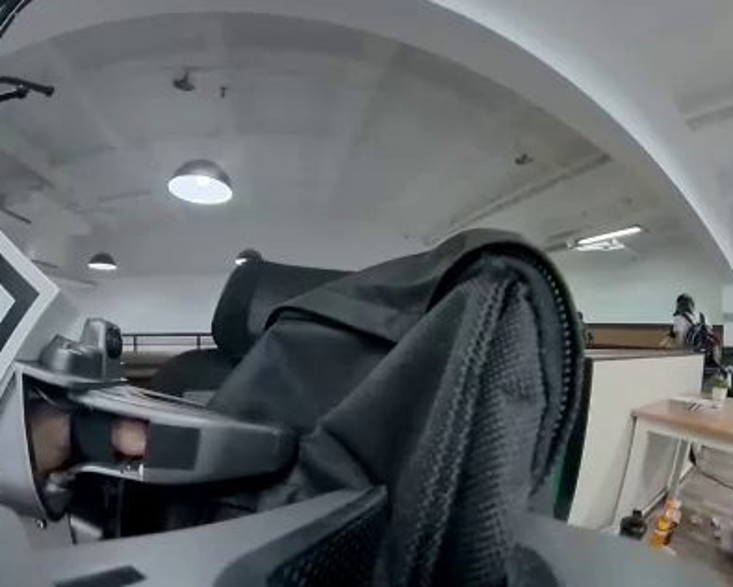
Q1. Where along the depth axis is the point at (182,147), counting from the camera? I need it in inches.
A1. 116.9 in.

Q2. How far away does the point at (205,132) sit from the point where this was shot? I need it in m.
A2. 2.820 m.

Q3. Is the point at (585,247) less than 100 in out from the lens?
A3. No.

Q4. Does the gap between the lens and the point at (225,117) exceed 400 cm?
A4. No.

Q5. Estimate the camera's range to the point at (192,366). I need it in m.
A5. 0.344 m.

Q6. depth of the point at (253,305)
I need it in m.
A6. 0.379 m.

